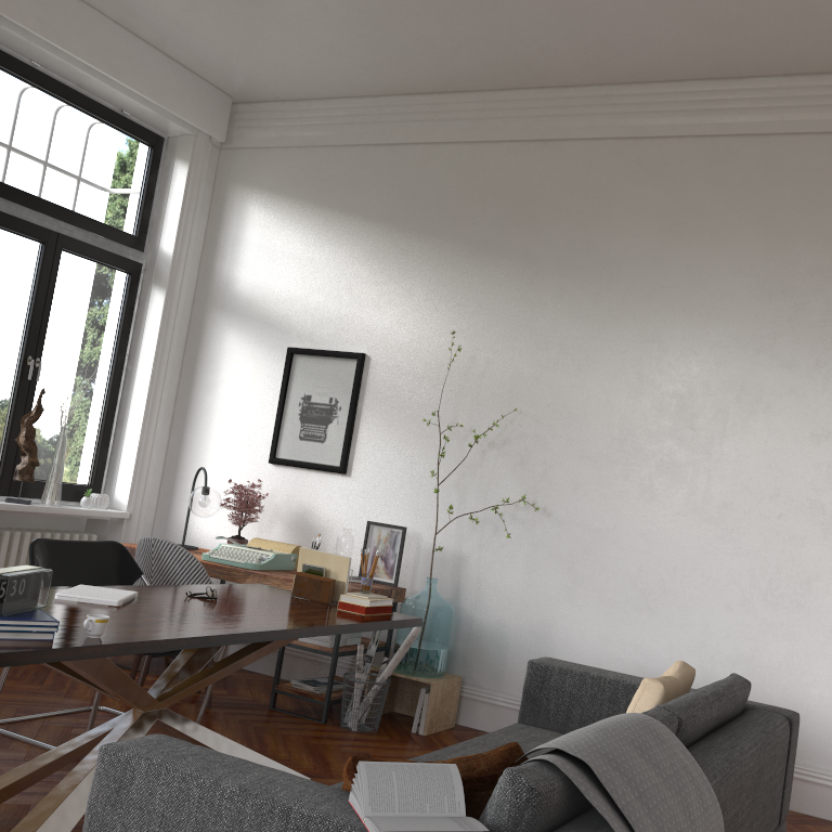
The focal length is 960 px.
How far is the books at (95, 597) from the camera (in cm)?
376.1
